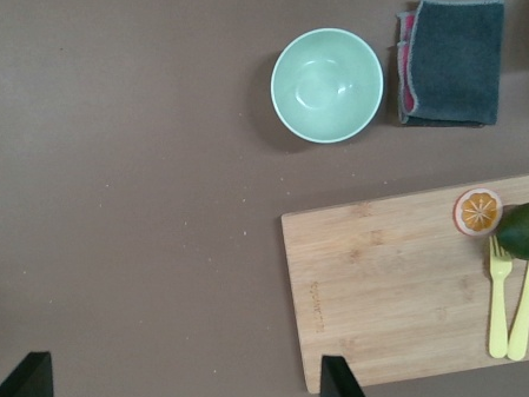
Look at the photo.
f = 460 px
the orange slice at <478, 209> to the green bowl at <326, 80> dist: 237 millimetres.
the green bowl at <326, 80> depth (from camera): 520 millimetres.
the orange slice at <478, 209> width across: 56 millimetres.
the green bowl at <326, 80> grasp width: 118 millimetres.
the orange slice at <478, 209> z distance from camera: 538 millimetres.
